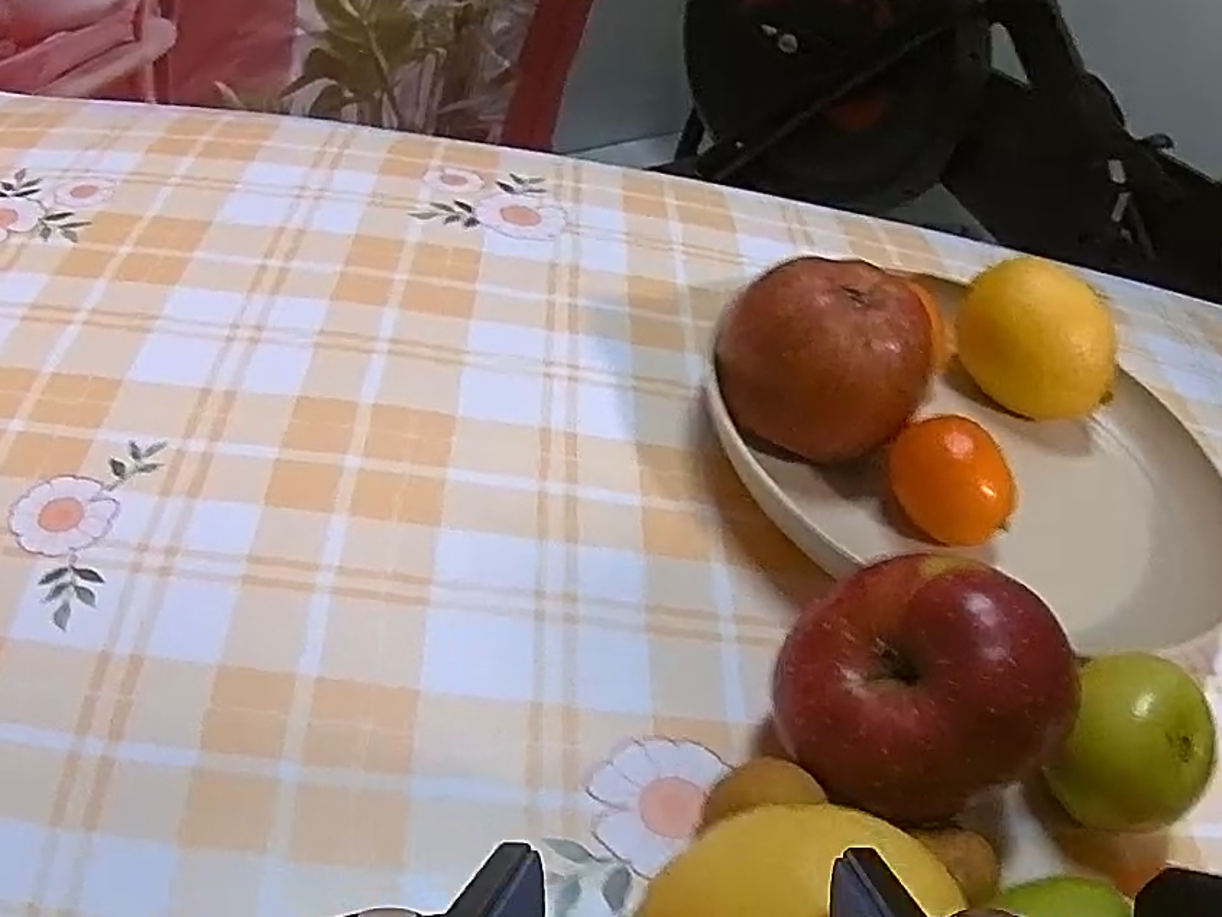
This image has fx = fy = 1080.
Let's figure out how wide the shiny red apple near (923, 683) is.
(1) 43 millimetres (2) 65 millimetres
=> 2
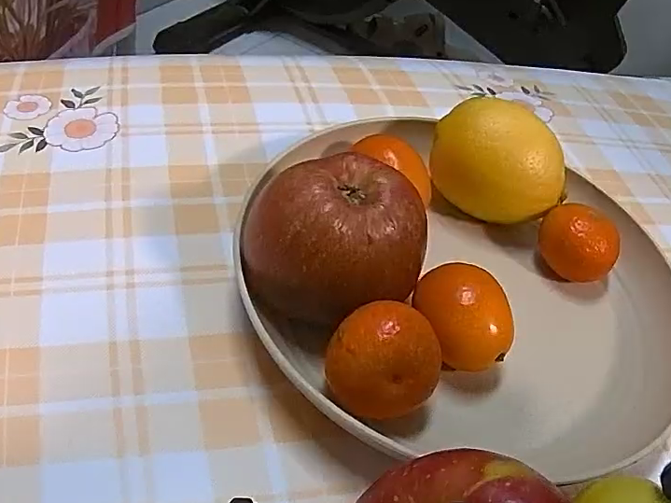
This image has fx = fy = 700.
Let's figure out how wide the red apple near (333, 230) is.
(1) 118 millimetres (2) 37 millimetres (3) 66 millimetres
=> 3
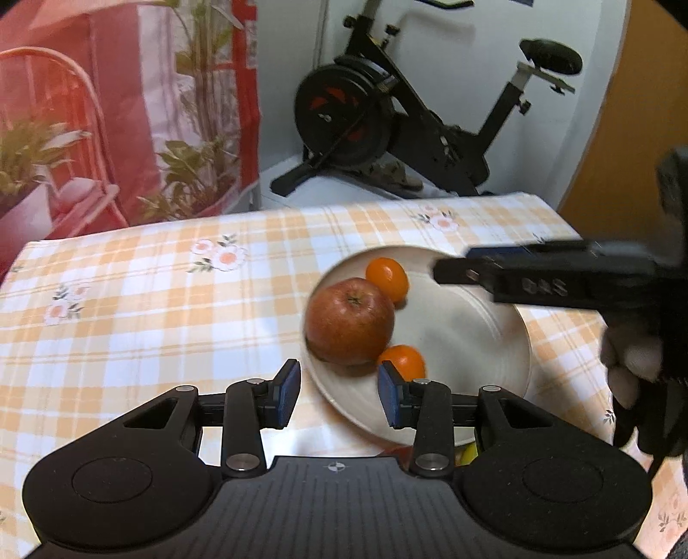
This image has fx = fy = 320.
Let's figure out how wide the apple near (349, 317) is.
(1) 117 millimetres (2) 63 millimetres
=> 2
